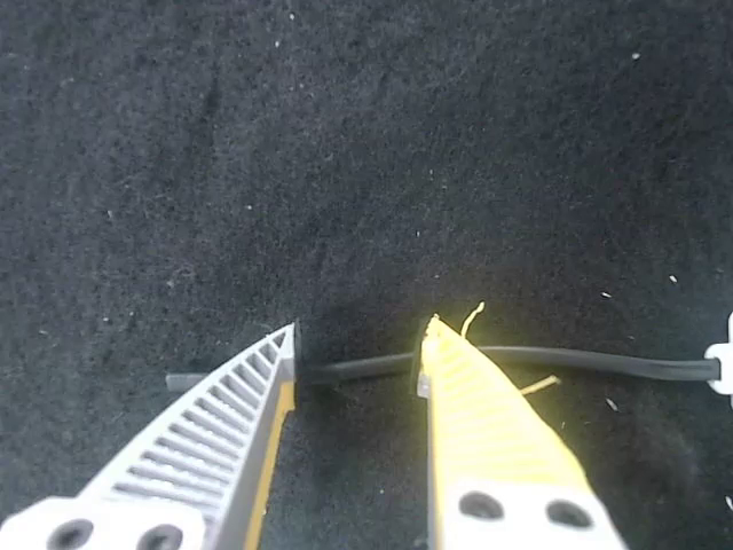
The spot at x=389, y=313 sits 0.127 m from the camera.
The range from the camera to the spot at x=552, y=331 is 0.127 m.
The camera's distance to the spot at x=663, y=179 comes out to 0.127 m.
The z-distance from the camera to the spot at x=457, y=240 is 0.127 m.
Along the camera's viewing axis, the spot at x=620, y=300 is 0.127 m out.
Along the camera's viewing axis, the spot at x=656, y=36 is 0.128 m out.
